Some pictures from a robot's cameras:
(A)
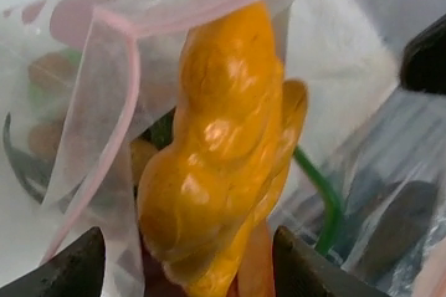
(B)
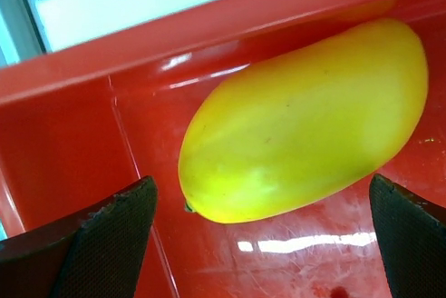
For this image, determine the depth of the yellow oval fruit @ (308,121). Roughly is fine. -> 13 cm
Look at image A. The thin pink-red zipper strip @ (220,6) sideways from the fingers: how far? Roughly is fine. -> 1 cm right
